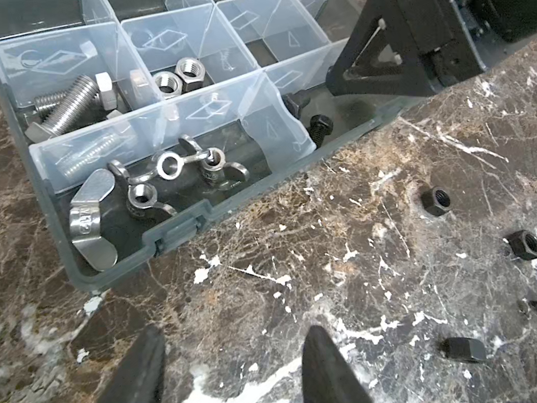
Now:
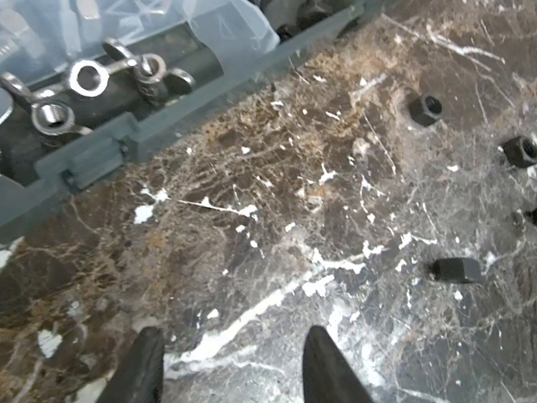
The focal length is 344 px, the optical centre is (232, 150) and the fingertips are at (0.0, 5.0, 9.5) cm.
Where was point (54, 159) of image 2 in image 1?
[154, 231]
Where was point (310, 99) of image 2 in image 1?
[336, 187]
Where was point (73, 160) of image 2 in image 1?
[167, 233]
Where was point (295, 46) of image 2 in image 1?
[327, 150]
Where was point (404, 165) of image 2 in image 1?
[417, 250]
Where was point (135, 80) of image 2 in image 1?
[200, 167]
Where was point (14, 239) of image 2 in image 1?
[108, 288]
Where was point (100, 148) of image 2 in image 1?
[185, 225]
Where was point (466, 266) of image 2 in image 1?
[471, 345]
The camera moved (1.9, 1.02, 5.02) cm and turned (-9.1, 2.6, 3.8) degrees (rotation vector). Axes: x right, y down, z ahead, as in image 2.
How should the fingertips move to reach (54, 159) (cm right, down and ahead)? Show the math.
Match in image 1: (154, 231)
Lens distortion: small
Corrected for the turn = (154, 231) rotated by (9.1, -2.6, -3.8) degrees = (143, 181)
Shift in x = 143 - 54 = 89 px
Pixels from centre = 143 - 232 = -89 px
Depth = (focal length * move right - pixels from centre * move ahead) / shift = (344 * 1.9 - (-89) * 5.02) / 89 = (653.6 - (-446.78)) / 89 = 1100.38 / 89 = 12.4 cm
Right of the camera = (x - centre x) * depth / focal length = (54 - 232) * 12.4 / 344 = -6.4 cm
Down from the camera = (y - centre y) * depth / focal length = (159 - 150) * 12.4 / 344 = 0.3 cm
From the fingertips = (right, down, depth) - fingertips = (-6.4, 0.3, 12.4) - (0.0, 5.0, 9.5) = (-6.4, -4.7, 2.9) cm
Between the fingers? no
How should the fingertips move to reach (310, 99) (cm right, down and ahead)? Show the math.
Match in image 1: (336, 187)
Lens distortion: small, but non-square pixels can throw off triangulation
Depth ≈ 23.1 cm
Right of the camera ≈ 5.2 cm
Down from the camera ≈ -3.2 cm
From the fingertips = (right, down, depth) - fingertips = (5.2, -3.2, 23.1) - (0.0, 5.0, 9.5) = (5.2, -8.2, 13.6) cm
Between the fingers? no
